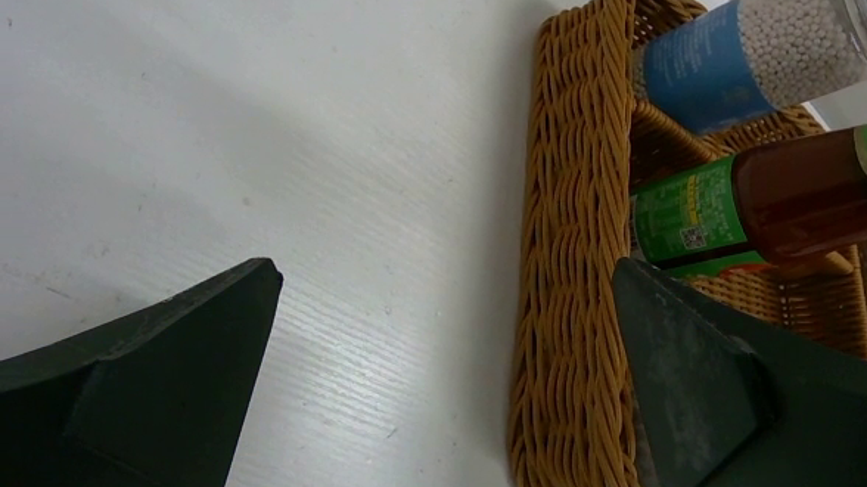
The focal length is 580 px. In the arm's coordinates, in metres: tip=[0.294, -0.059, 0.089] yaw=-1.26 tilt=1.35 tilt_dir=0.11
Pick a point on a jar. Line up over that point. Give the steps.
Jar: at (830, 25)
Where the gripper would land: (308, 319)
Error right in the image ≈ 0.150 m
Error up in the image ≈ 0.118 m
Image right, in the arm's axes = (cos(yaw), sin(yaw)) = (cos(-1.26), sin(-1.26)) = (0.306, -0.952)
Image up, in the arm's axes = (-sin(yaw), cos(yaw)) = (0.952, 0.306)
Move = error right * image right + error up * image up = 0.150 * (0.306, -0.952) + 0.118 * (0.952, 0.306) = (0.158, -0.107) m
Target = tip + move = (0.294, -0.059) + (0.158, -0.107) = (0.452, -0.166) m
Distance to move = sqrt(0.158^2 + (-0.107)^2) = 0.191 m
Lined up to begin with (within 0.02 m)? 0.191 >= 0.02, so no
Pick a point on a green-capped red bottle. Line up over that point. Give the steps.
Green-capped red bottle: at (785, 202)
Where the gripper would land: (308, 319)
Error right in the image ≈ 0.142 m
Error up in the image ≈ 0.046 m
Image right, in the arm's axes = (cos(yaw), sin(yaw)) = (cos(-1.26), sin(-1.26)) = (0.306, -0.952)
Image up, in the arm's axes = (-sin(yaw), cos(yaw)) = (0.952, 0.306)
Move = error right * image right + error up * image up = 0.142 * (0.306, -0.952) + 0.046 * (0.952, 0.306) = (0.087, -0.121) m
Target = tip + move = (0.294, -0.059) + (0.087, -0.121) = (0.381, -0.180) m
Distance to move = sqrt(0.087^2 + (-0.121)^2) = 0.149 m
Lined up to begin with (within 0.02 m)? 0.149 >= 0.02, so no
